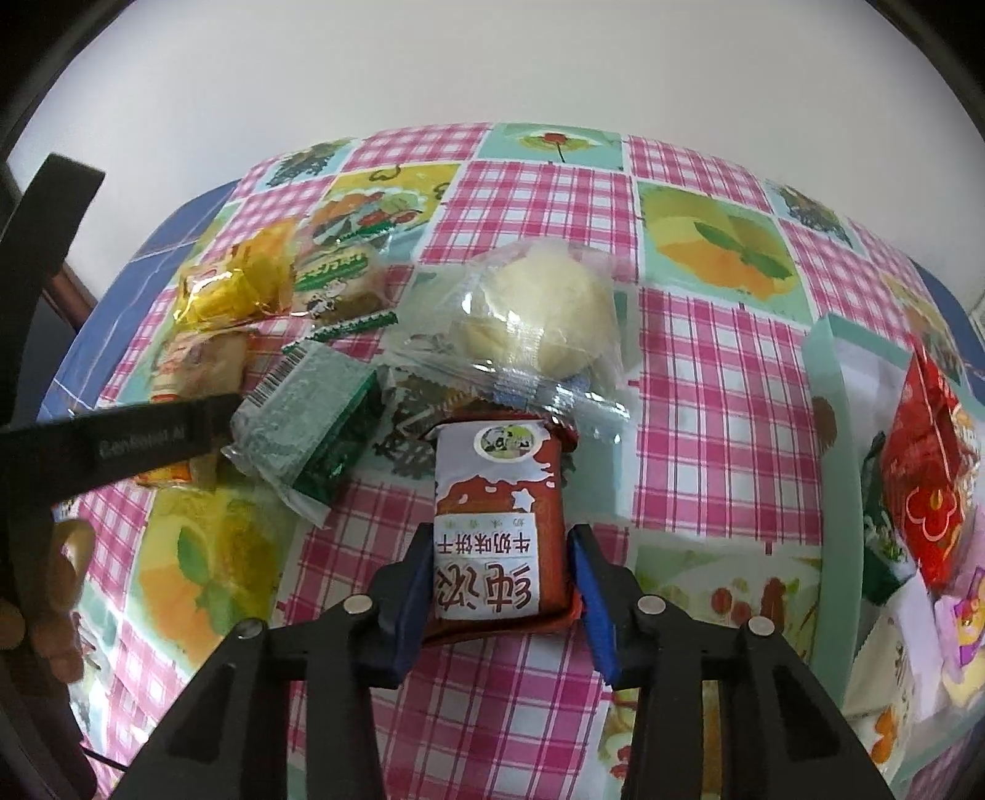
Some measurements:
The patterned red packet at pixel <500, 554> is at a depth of 10.5 cm.
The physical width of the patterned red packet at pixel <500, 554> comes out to 3.8 cm.
